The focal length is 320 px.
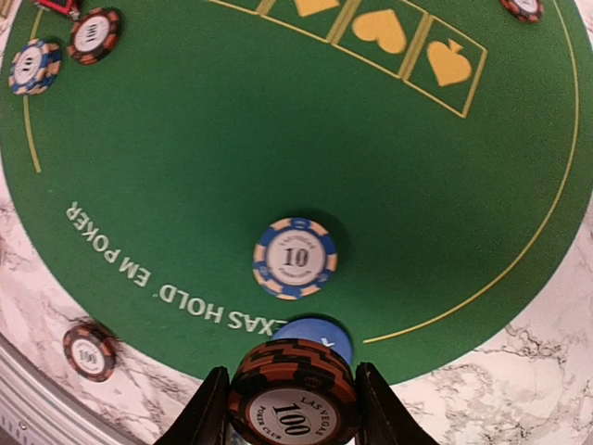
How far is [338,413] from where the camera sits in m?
0.078

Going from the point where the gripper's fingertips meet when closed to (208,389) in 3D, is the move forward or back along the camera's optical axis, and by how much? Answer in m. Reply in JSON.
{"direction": "back", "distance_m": 0.017}

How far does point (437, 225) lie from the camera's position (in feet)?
0.554

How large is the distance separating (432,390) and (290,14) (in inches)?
10.00

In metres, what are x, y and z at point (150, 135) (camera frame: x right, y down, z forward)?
(-0.079, -0.048, 0.166)

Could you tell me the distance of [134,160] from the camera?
16.8 centimetres

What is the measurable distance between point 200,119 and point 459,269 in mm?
172

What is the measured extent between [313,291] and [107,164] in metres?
0.139

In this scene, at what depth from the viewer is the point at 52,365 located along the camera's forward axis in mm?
183

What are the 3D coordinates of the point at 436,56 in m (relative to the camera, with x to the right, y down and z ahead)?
(0.089, -0.099, 0.161)

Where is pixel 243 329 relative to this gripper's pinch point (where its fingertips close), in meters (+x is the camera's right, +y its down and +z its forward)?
(-0.027, 0.010, 0.081)

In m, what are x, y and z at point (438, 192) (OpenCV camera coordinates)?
(0.085, -0.016, 0.167)

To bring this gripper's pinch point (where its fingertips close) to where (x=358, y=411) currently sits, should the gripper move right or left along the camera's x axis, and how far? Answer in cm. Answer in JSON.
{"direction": "right", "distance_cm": 1.9}

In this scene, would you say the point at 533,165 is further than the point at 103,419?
No

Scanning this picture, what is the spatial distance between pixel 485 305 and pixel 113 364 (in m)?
0.240

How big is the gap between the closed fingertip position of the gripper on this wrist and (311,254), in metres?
0.073

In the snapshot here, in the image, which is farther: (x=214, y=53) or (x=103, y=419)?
(x=103, y=419)

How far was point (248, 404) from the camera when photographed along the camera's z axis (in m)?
0.079

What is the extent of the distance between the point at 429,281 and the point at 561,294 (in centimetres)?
12.5

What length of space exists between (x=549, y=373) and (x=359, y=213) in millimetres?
219

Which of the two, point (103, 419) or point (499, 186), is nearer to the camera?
point (499, 186)

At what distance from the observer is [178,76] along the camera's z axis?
0.536 ft

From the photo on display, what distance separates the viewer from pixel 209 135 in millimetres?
166

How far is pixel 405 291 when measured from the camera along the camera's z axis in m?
0.172

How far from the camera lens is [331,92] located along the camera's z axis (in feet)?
0.536
